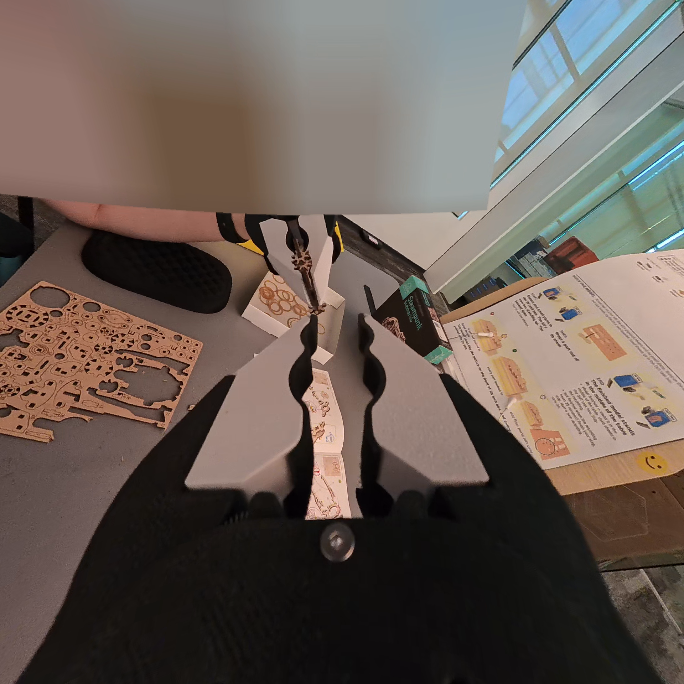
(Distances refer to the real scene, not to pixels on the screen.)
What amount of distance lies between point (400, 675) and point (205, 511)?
0.04 metres

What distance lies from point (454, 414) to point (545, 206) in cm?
389.1

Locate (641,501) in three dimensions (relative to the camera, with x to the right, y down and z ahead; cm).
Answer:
(194.1, 103.2, 186.2)

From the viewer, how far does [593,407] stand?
0.39 meters

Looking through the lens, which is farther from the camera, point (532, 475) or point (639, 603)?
point (639, 603)

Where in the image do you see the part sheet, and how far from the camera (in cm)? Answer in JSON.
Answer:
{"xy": [74, 370], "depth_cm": 29.5}

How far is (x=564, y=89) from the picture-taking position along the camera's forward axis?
258.0 centimetres

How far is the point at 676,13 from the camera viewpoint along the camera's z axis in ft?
7.30

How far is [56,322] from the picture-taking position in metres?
0.31

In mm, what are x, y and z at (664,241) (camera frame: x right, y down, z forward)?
(4407, -1376, 3924)

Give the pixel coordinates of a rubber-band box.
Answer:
[285, 307]

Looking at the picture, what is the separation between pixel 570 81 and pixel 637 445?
12.060ft

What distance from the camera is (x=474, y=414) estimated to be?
8.0 centimetres

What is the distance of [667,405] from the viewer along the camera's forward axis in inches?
13.69

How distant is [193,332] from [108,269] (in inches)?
4.94

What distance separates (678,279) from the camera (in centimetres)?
43.5

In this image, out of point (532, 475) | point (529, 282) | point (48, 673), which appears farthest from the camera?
point (529, 282)

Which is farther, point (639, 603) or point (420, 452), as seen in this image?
point (639, 603)

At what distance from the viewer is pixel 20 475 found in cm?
23.5
